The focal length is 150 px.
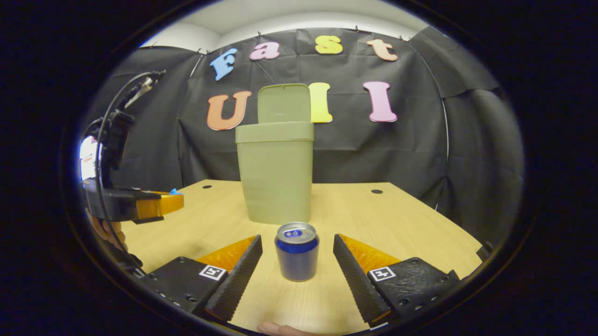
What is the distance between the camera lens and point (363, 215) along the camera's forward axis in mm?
432

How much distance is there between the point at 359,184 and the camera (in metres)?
0.774

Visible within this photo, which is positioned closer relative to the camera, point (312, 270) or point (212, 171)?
point (312, 270)

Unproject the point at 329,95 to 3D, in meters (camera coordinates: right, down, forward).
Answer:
(0.168, -0.509, 0.754)

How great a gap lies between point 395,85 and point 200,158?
4.580 feet

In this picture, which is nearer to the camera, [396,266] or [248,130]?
[396,266]

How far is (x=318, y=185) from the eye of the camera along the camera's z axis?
0.767m

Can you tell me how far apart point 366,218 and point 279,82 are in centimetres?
95.1

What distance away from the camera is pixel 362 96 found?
699 millimetres

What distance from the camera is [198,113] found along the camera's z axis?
0.799 m

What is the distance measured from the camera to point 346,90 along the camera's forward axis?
722 mm

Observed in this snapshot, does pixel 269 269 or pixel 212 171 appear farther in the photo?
pixel 212 171

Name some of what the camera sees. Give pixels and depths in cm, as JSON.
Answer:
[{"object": "upright blue pop can", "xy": [297, 251], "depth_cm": 17.1}]

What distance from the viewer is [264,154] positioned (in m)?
0.348

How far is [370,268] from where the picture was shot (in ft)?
0.253

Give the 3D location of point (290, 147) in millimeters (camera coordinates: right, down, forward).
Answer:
(-22, -65, 342)

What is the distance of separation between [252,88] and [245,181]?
79.7cm

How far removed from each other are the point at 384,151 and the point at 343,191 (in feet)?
1.203
